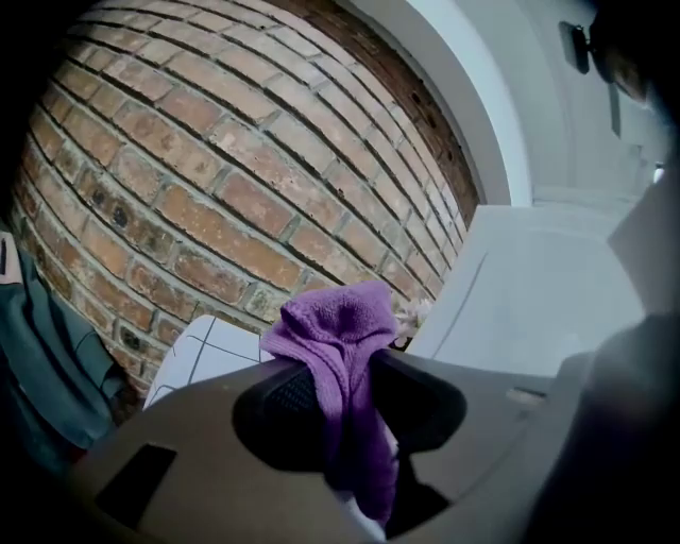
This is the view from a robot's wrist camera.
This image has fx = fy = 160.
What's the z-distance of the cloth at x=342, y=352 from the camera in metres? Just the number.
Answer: 0.085
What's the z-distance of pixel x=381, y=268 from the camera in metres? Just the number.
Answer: 0.330
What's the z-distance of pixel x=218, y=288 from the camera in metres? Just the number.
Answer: 0.194
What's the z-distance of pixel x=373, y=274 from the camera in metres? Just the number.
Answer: 0.323
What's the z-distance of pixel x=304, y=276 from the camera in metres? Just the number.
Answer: 0.254
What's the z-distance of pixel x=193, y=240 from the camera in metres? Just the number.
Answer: 0.167
